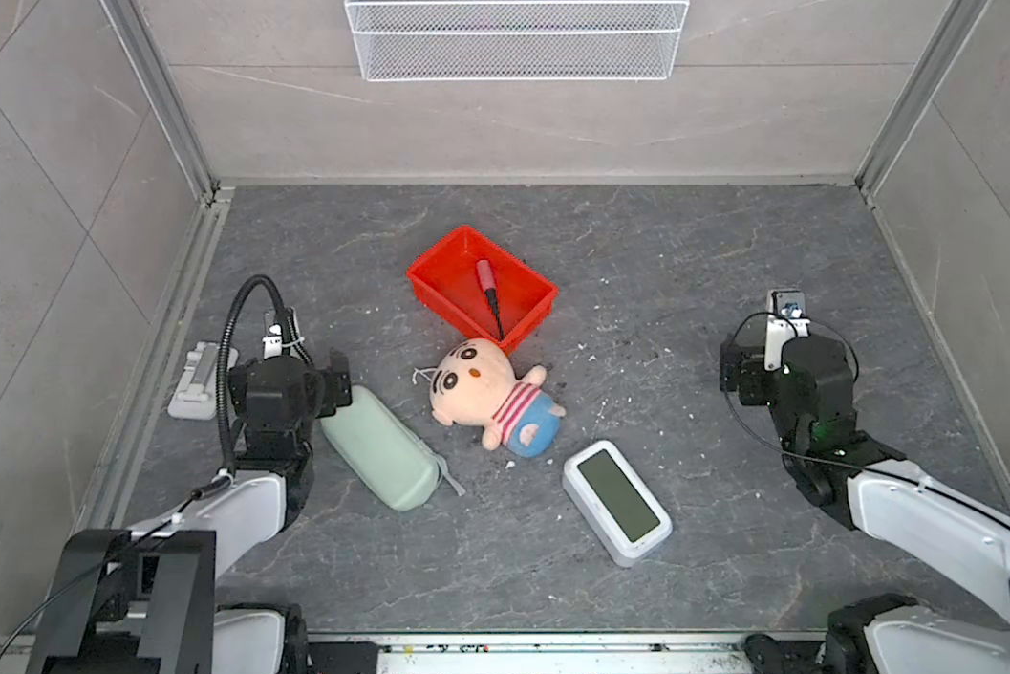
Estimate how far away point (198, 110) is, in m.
1.156
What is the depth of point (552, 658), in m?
0.776
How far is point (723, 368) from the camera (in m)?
0.833
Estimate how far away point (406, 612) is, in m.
0.798
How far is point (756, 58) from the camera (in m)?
1.083
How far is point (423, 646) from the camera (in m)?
0.783
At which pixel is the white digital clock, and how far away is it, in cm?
(631, 522), 81.7 cm
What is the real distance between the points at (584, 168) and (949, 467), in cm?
70.1
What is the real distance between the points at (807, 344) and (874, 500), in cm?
15.8
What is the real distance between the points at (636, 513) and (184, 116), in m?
0.926
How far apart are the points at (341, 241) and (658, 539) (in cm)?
66.9
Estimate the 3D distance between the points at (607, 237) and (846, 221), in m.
0.416
